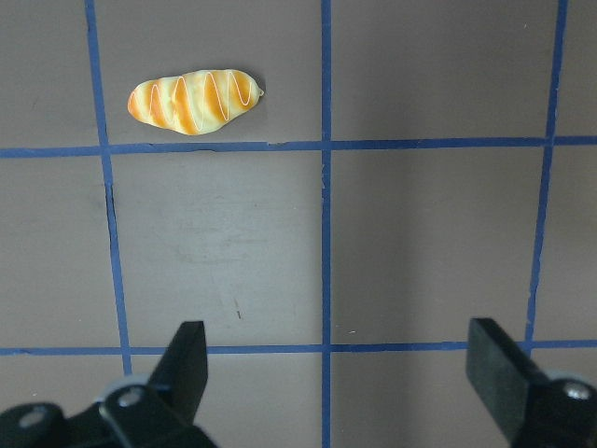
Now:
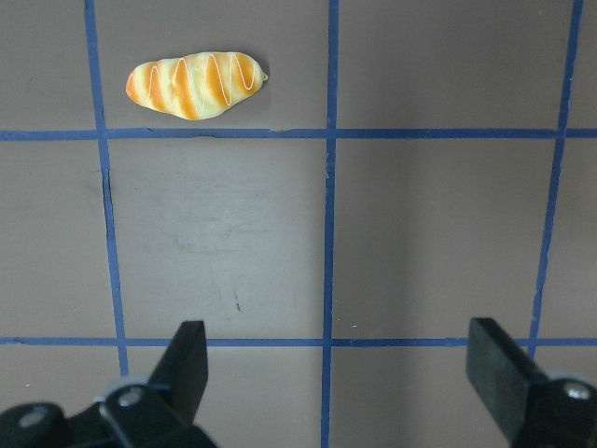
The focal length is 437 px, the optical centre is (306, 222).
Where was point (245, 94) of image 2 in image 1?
[242, 109]
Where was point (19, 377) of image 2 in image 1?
[26, 387]
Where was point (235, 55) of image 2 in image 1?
[232, 72]
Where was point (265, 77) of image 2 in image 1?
[261, 93]
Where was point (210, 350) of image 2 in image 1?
[212, 356]
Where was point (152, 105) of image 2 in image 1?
[153, 122]
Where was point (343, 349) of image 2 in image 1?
[342, 354]
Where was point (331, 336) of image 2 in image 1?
[330, 342]
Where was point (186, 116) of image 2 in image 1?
[185, 131]
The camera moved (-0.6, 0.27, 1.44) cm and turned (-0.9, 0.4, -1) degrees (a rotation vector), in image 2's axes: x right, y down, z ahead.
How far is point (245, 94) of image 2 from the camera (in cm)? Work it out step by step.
In image 1: (242, 109)
Lens distortion: small
With the camera's turn undone = (242, 109) rotated by (0.9, -0.4, 1) degrees = (241, 100)
Parallax in y = 100 - 94 = 6 px, too small to triangulate
Depth ≈ 42.2 cm
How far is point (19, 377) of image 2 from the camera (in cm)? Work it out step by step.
In image 1: (26, 387)
Lens distortion: small
With the camera's turn undone = (26, 387) rotated by (0.9, -0.4, 1) degrees = (21, 375)
Parallax in x = 21 - 19 = 2 px, too small to triangulate
Depth ≈ 52.5 cm
